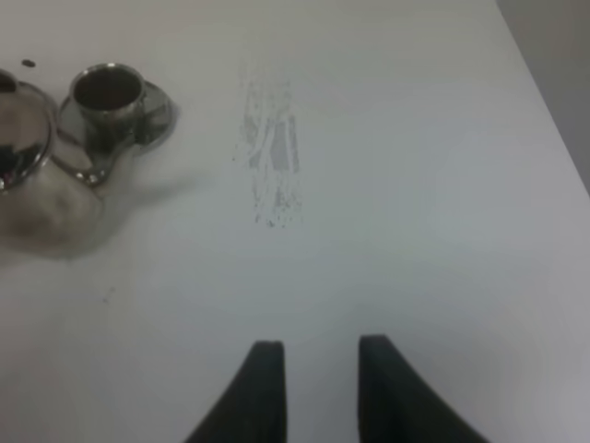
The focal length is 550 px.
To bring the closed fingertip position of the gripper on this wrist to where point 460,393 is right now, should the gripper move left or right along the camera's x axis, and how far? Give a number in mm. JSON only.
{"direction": "right", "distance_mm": 103}

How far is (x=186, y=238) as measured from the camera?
416mm

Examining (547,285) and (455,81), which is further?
(455,81)

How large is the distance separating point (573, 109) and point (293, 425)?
38.1 centimetres

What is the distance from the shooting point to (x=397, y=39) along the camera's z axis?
0.58 meters

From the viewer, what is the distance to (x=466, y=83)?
1.777 ft

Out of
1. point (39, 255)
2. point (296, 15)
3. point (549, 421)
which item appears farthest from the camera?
point (296, 15)

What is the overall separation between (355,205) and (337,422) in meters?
0.17

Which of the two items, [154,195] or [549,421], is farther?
[154,195]

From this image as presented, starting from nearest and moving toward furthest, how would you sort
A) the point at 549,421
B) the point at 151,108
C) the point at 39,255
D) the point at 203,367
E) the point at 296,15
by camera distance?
1. the point at 549,421
2. the point at 203,367
3. the point at 39,255
4. the point at 151,108
5. the point at 296,15

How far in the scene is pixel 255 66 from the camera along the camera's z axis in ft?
1.76

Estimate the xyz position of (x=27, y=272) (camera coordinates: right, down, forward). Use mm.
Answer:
(-185, 33, 391)

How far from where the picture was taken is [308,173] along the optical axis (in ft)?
1.52

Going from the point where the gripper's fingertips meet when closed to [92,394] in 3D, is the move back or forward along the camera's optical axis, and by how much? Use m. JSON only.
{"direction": "back", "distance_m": 0.019}

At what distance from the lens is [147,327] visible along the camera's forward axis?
37.2cm

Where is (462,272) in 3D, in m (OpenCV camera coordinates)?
(0.126, 0.035, 0.414)

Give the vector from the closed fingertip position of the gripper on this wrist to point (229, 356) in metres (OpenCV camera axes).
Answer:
(-0.046, 0.055, 0.244)

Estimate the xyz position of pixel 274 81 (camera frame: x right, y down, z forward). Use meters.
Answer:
(-0.018, -0.136, 0.526)

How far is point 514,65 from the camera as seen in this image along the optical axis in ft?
1.84

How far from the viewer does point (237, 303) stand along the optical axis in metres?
0.39

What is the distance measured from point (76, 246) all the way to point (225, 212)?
0.11m

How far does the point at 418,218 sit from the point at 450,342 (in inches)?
4.16

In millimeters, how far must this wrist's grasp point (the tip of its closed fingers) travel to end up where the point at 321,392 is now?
246

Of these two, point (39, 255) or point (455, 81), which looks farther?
point (455, 81)

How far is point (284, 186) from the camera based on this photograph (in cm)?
45.2

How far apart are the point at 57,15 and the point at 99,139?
0.651ft

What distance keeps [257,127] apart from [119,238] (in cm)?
15.6
